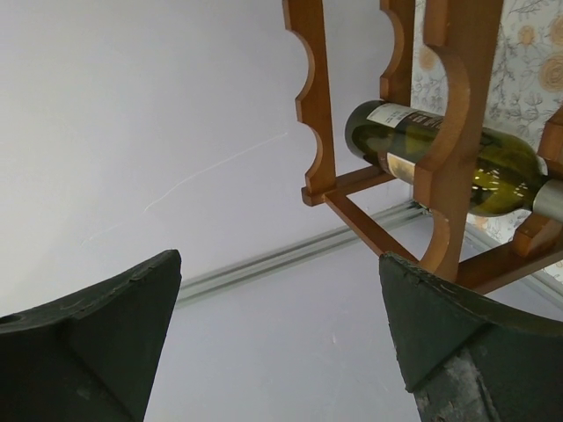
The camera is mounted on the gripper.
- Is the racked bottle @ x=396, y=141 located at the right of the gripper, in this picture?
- Yes.
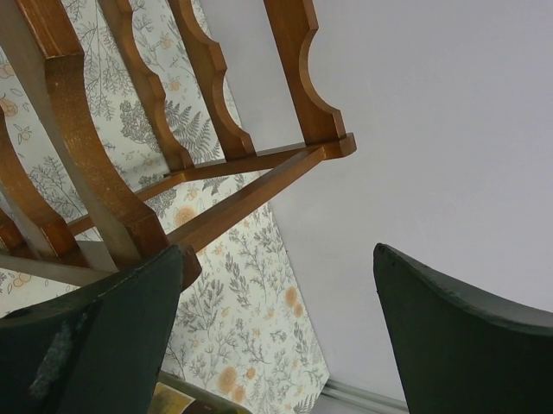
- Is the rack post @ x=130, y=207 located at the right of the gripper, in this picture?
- No.
